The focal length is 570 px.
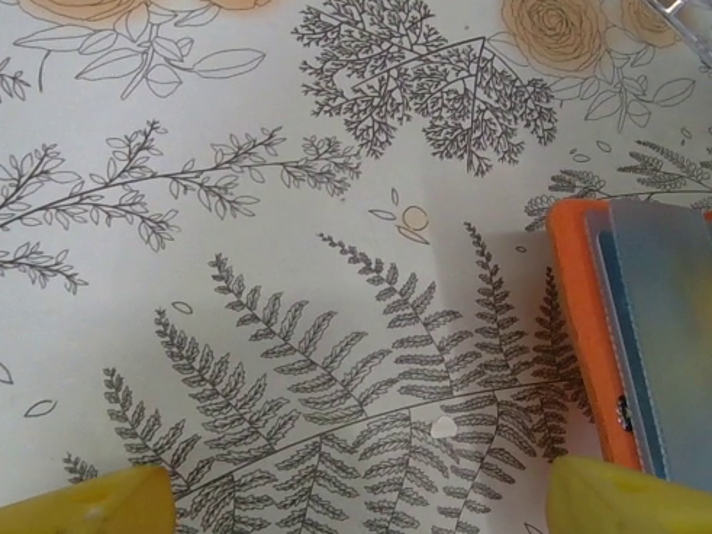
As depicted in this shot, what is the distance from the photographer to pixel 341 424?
0.143m

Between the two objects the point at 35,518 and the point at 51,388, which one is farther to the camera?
the point at 51,388

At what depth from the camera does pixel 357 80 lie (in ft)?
0.552

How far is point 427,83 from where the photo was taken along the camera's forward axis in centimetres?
17.4

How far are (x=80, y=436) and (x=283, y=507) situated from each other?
5.0cm

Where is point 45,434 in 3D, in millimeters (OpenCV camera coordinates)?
(-71, 38, 127)

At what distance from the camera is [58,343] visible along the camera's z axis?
13.2 centimetres

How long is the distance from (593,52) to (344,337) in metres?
0.131

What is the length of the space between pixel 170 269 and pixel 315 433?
0.181 feet

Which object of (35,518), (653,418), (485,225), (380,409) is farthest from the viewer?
(485,225)

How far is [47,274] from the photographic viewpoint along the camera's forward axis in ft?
0.442

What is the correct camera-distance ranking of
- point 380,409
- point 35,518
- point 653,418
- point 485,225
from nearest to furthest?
point 35,518, point 653,418, point 380,409, point 485,225

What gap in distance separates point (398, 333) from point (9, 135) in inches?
4.38

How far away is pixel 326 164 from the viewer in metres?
0.159

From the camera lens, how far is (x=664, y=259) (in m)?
0.138

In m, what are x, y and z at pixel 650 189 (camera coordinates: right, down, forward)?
(0.096, -0.025, 0.185)

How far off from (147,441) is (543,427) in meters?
0.105

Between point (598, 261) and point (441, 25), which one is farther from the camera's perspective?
point (441, 25)

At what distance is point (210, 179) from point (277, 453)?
73 mm

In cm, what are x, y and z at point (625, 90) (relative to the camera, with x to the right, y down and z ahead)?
(9.1, -6.0, 19.3)

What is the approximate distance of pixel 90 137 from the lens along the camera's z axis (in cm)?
14.5

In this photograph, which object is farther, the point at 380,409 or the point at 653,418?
the point at 380,409

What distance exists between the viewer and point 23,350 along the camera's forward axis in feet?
0.425
